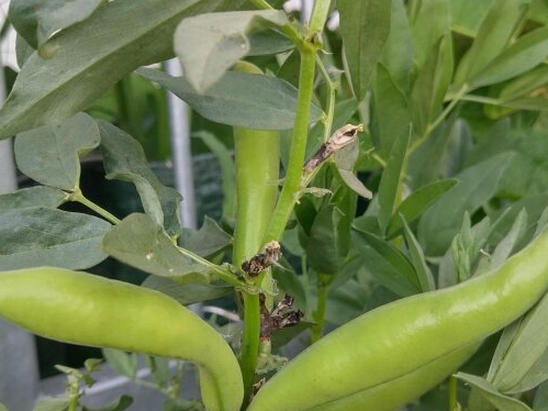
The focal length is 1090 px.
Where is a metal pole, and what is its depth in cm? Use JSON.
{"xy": [178, 122], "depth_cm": 67.4}
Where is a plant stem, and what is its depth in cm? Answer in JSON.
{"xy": [297, 147], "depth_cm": 36.5}
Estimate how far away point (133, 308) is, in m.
0.347
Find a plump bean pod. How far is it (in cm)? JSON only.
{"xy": [401, 345], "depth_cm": 36.2}
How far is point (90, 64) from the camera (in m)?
0.361
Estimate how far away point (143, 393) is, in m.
0.680
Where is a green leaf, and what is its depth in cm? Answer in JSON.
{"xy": [102, 53], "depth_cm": 36.1}
